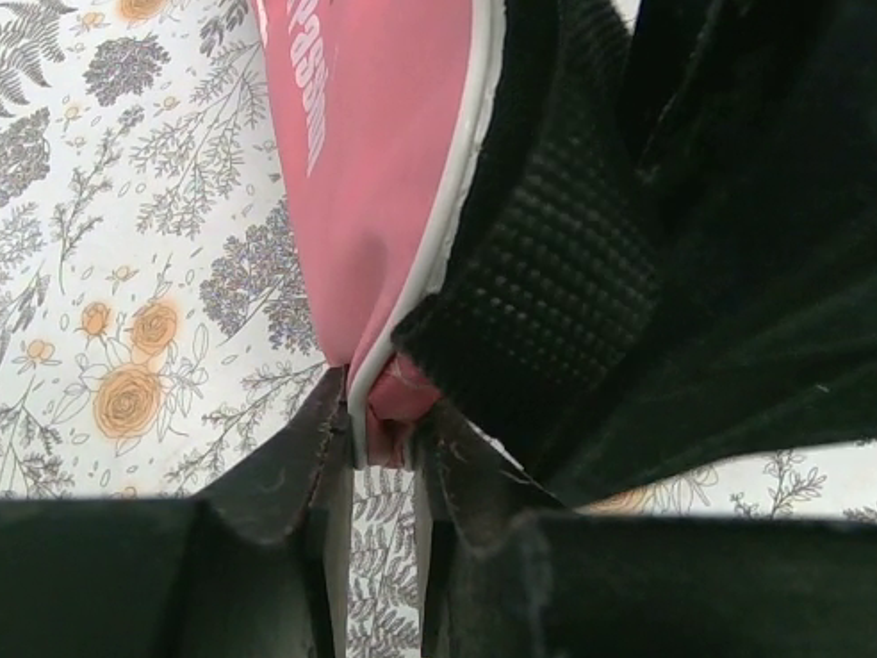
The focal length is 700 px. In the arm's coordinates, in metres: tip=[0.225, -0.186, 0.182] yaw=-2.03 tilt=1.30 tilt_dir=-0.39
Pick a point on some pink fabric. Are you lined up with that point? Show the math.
Pink fabric: at (348, 11)
Going straight down, the gripper lands at: (484, 502)
Offset right in the picture ≈ 0.001 m
Offset up in the picture ≈ 0.075 m
Picture right, in the arm's axes = (cos(yaw), sin(yaw)) = (cos(-2.03), sin(-2.03)) = (-0.443, -0.896)
Picture up, in the arm's axes = (-sin(yaw), cos(yaw)) = (0.896, -0.443)
Move = offset right · picture right + offset up · picture up = 0.001 · (-0.443, -0.896) + 0.075 · (0.896, -0.443) = (0.067, -0.034) m
Target = tip + move = (0.225, -0.186) + (0.067, -0.034) = (0.292, -0.220) m
Distance to move = √(0.067² + (-0.034)²) = 0.075 m
Lined up (within 0.02 m)? 0.075 ≥ 0.02, so no
